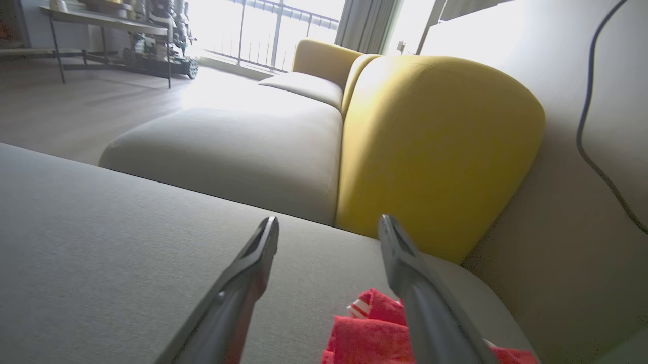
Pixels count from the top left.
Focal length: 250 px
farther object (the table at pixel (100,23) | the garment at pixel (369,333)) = The table.
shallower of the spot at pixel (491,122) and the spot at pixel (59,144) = The spot at pixel (491,122).
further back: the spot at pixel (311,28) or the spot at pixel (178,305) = The spot at pixel (311,28).
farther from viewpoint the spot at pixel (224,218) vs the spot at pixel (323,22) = The spot at pixel (323,22).
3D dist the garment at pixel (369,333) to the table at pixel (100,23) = 2.528 m.
